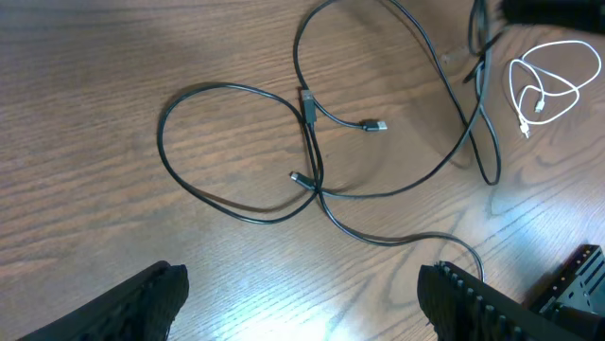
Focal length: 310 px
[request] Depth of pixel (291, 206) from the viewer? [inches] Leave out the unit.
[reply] 14.1
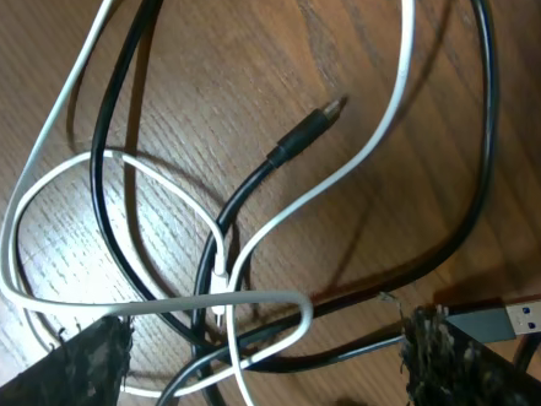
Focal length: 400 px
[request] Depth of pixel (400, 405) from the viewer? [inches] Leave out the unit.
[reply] 6.9
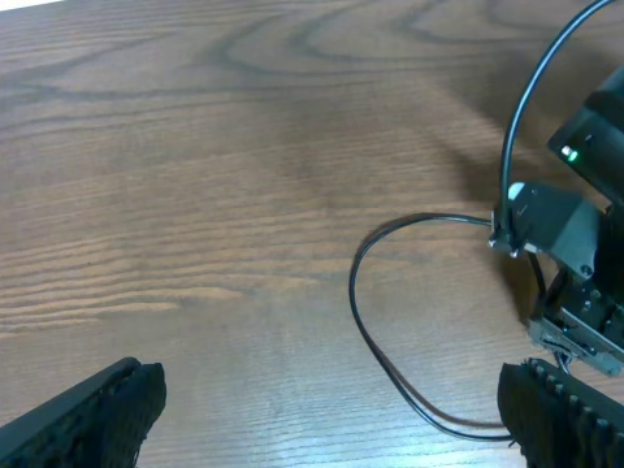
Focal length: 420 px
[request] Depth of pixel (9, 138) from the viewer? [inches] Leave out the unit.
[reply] 17.7
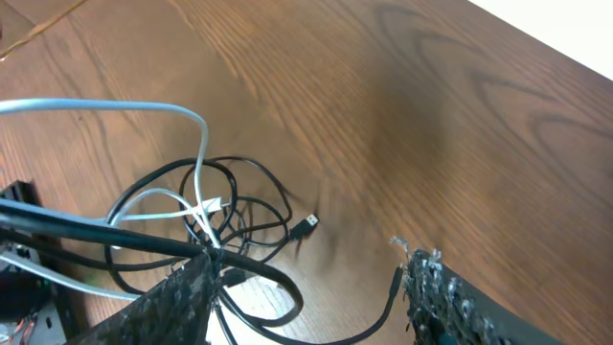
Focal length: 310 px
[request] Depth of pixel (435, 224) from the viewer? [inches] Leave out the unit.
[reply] 14.6
